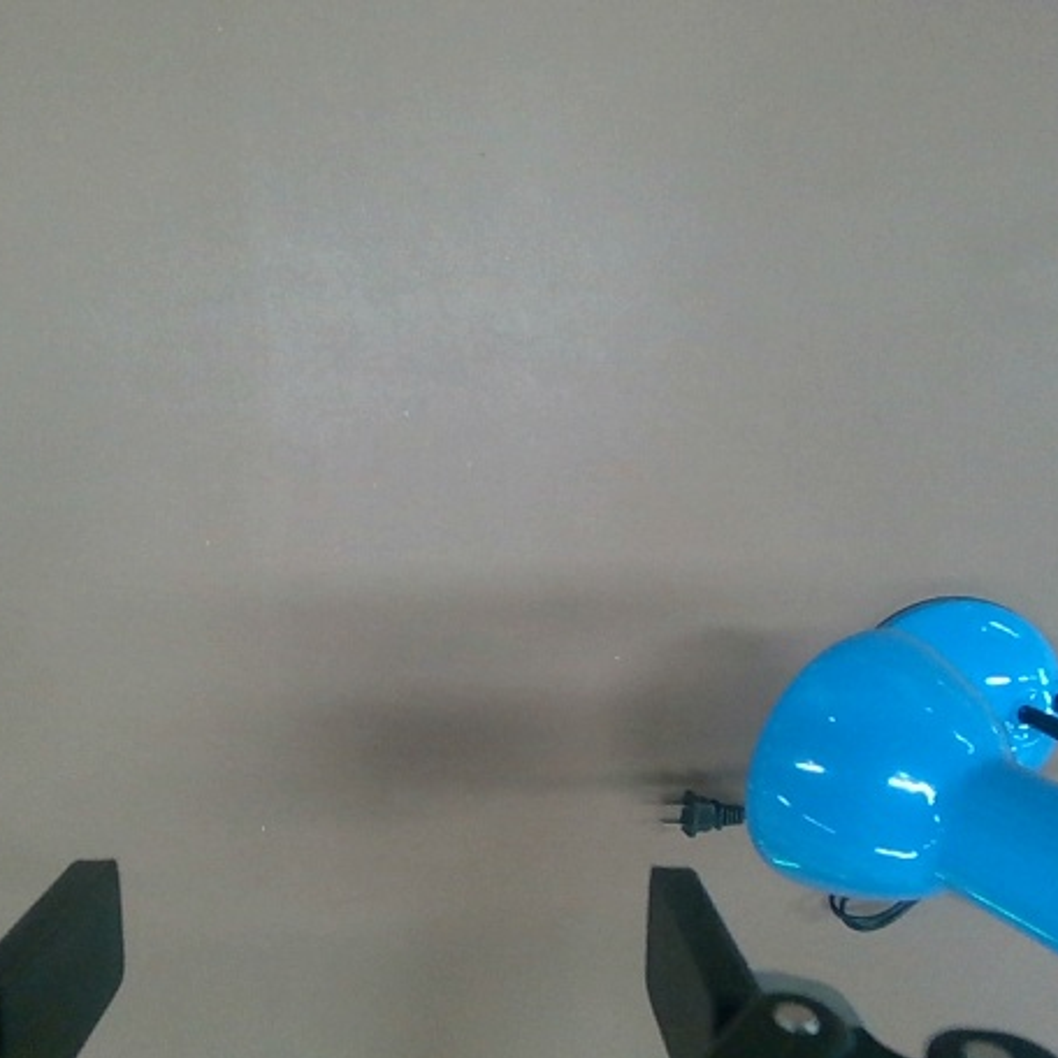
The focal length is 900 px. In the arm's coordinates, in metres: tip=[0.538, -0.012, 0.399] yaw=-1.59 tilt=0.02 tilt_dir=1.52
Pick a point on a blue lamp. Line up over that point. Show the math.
Blue lamp: at (894, 783)
Spot straight below the gripper: (445, 581)
Gap right in the picture ≈ 0.173 m
Gap up in the picture ≈ -0.046 m
Picture right, in the arm's axes = (cos(yaw), sin(yaw)) = (cos(-1.59), sin(-1.59)) = (-0.019, -1.000)
Picture up, in the arm's axes = (-sin(yaw), cos(yaw)) = (1.000, -0.019)
Move = gap right × picture right + gap up × picture up = 0.173 × (-0.019, -1.000) + (-0.046) × (1.000, -0.019) = (-0.049, -0.172) m
Goal = tip + move = (0.538, -0.012) + (-0.049, -0.172) = (0.489, -0.184) m
Distance to move = √((-0.049)² + (-0.172)²) = 0.179 m
Lined up before moving (within 0.02 m)? 0.179 ≥ 0.02, so no
